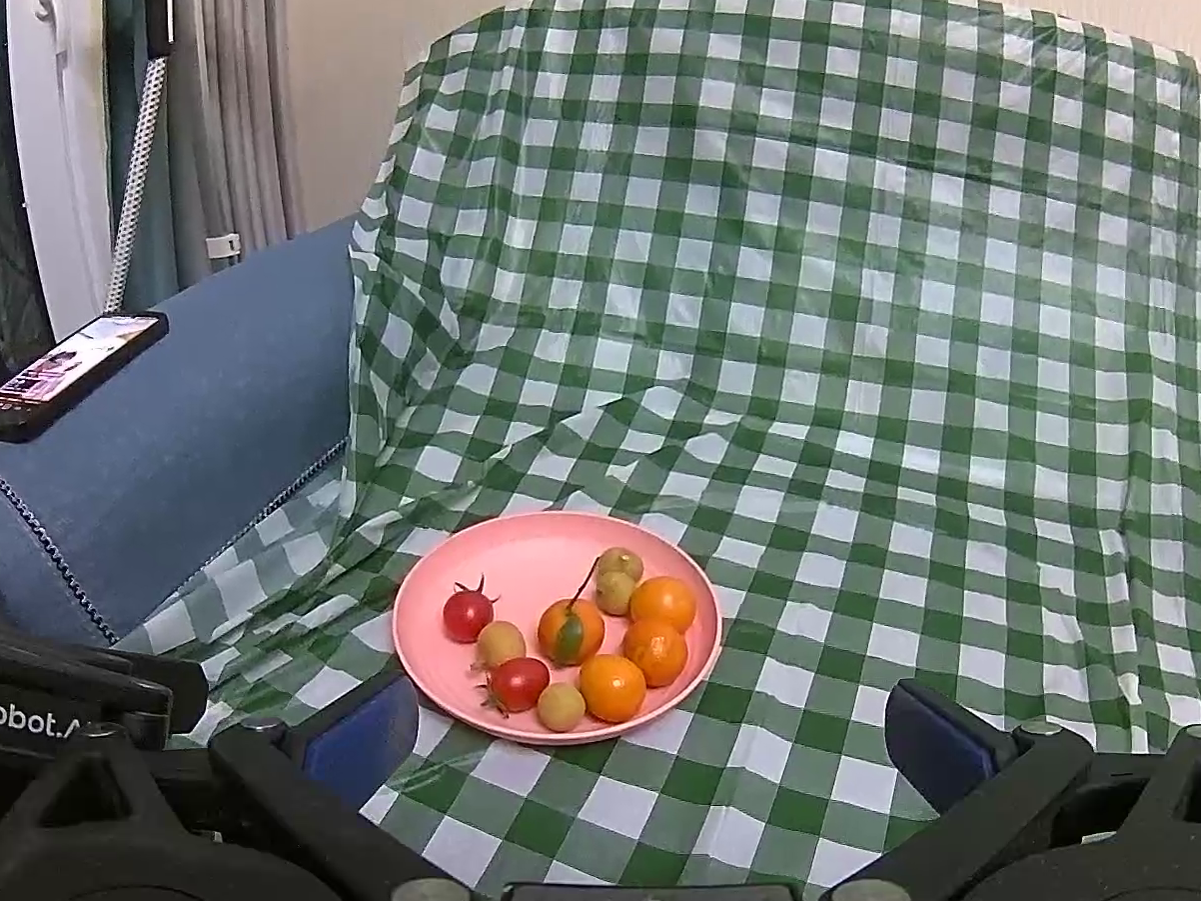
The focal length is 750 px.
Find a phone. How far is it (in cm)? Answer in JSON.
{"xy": [67, 377], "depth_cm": 35.9}
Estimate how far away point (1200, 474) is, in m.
0.547
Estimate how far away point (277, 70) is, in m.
0.911
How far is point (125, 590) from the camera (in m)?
0.355
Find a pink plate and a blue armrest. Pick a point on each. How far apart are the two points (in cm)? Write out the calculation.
Pink plate: pixel (521, 557), depth ≈ 50.3 cm
Blue armrest: pixel (160, 476), depth ≈ 38.5 cm
Difference in the image plane ≈ 21.8 cm
Depth difference = 50.3 - 38.5 = 11.8 cm
Total distance = √(difference in the image plane² + depth difference²) = √(21.8² + 11.8²) = 24.8 cm
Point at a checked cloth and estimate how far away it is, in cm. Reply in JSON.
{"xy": [960, 336], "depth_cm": 65.4}
